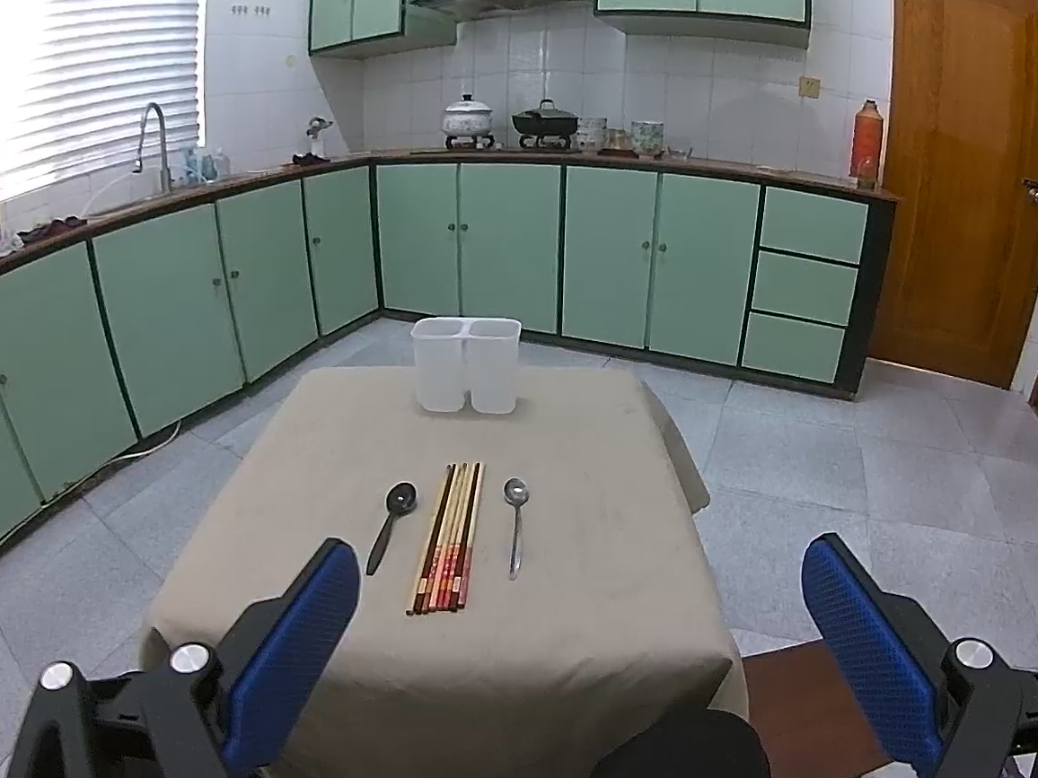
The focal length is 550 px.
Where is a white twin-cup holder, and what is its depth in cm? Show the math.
Position in the image: (462, 356)
Edges: (415, 363), (516, 366)
Apparent size = √((516 - 415)² + (366 - 363)²) = 101 px
Real size ≈ 14.6 cm
Distance from the camera = focal length × real size / apparent size = 550 × 14.6 / 101 = 79.5 cm
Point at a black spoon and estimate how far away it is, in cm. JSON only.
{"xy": [402, 498], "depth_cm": 59.6}
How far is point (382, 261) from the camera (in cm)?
244.8
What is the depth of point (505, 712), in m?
0.426
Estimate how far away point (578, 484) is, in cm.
65.7
